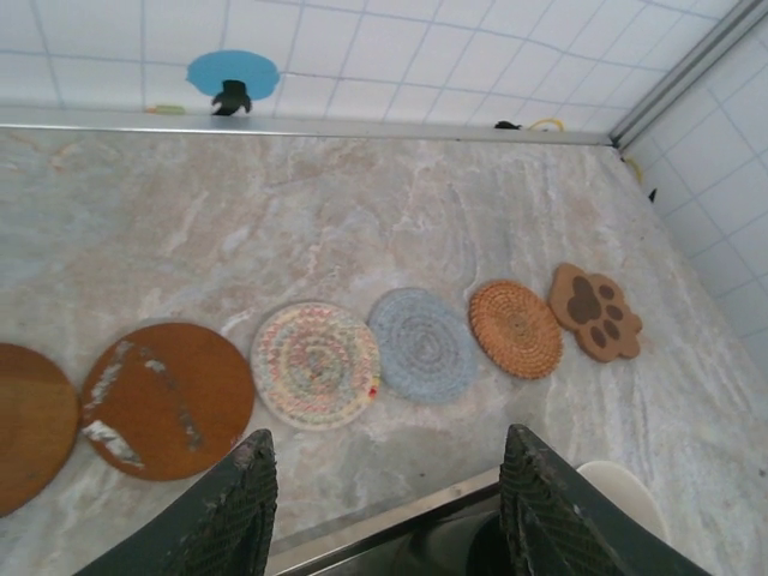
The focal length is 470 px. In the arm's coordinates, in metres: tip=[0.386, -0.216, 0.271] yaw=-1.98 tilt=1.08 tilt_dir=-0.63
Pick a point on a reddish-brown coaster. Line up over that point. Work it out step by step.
Reddish-brown coaster: at (169, 393)
Where the gripper would land: (238, 543)
Offset right in the picture: about -0.061 m
Offset up in the picture: about 0.089 m
Picture right, in the arm's axes = (cos(yaw), sin(yaw)) = (cos(-1.98), sin(-1.98)) = (-0.398, -0.917)
Picture up, in the arm's axes = (-sin(yaw), cos(yaw)) = (0.917, -0.398)
Move = offset right * picture right + offset up * picture up = -0.061 * (-0.398, -0.917) + 0.089 * (0.917, -0.398) = (0.106, 0.021) m
Goal = tip + move = (0.386, -0.216) + (0.106, 0.021) = (0.492, -0.195) m
Length of the move = sqrt(0.106^2 + 0.021^2) = 0.108 m
Lined up already (within 0.02 m)? 0.108 >= 0.02, so no
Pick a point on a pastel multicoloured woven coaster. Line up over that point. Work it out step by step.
Pastel multicoloured woven coaster: at (313, 353)
Where the gripper would land: (238, 543)
Offset right in the picture: about 0.038 m
Offset up in the picture: about 0.135 m
Picture right, in the arm's axes = (cos(yaw), sin(yaw)) = (cos(-1.98), sin(-1.98)) = (-0.398, -0.917)
Picture up, in the arm's axes = (-sin(yaw), cos(yaw)) = (0.917, -0.398)
Move = offset right * picture right + offset up * picture up = 0.038 * (-0.398, -0.917) + 0.135 * (0.917, -0.398) = (0.109, -0.089) m
Goal = tip + move = (0.386, -0.216) + (0.109, -0.089) = (0.495, -0.305) m
Length of the move = sqrt(0.109^2 + (-0.089)^2) = 0.141 m
Lined up already (within 0.02 m)? 0.141 >= 0.02, so no
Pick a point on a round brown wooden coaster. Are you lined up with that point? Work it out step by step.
Round brown wooden coaster: at (39, 399)
Where the gripper would land: (238, 543)
Offset right in the picture: about -0.134 m
Offset up in the picture: about 0.076 m
Picture right, in the arm's axes = (cos(yaw), sin(yaw)) = (cos(-1.98), sin(-1.98)) = (-0.398, -0.917)
Picture up, in the arm's axes = (-sin(yaw), cos(yaw)) = (0.917, -0.398)
Move = offset right * picture right + offset up * picture up = -0.134 * (-0.398, -0.917) + 0.076 * (0.917, -0.398) = (0.123, 0.093) m
Goal = tip + move = (0.386, -0.216) + (0.123, 0.093) = (0.509, -0.123) m
Length of the move = sqrt(0.123^2 + 0.093^2) = 0.154 m
Lined up (within 0.02 m)? 0.154 >= 0.02, so no
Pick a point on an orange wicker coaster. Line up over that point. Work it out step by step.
Orange wicker coaster: at (516, 329)
Where the gripper would land: (238, 543)
Offset right in the picture: about 0.240 m
Offset up in the picture: about 0.193 m
Picture right, in the arm's axes = (cos(yaw), sin(yaw)) = (cos(-1.98), sin(-1.98)) = (-0.398, -0.917)
Picture up, in the arm's axes = (-sin(yaw), cos(yaw)) = (0.917, -0.398)
Move = offset right * picture right + offset up * picture up = 0.240 * (-0.398, -0.917) + 0.193 * (0.917, -0.398) = (0.081, -0.297) m
Goal = tip + move = (0.386, -0.216) + (0.081, -0.297) = (0.467, -0.513) m
Length of the move = sqrt(0.081^2 + (-0.297)^2) = 0.308 m
Lined up already (within 0.02 m)? 0.308 >= 0.02, so no
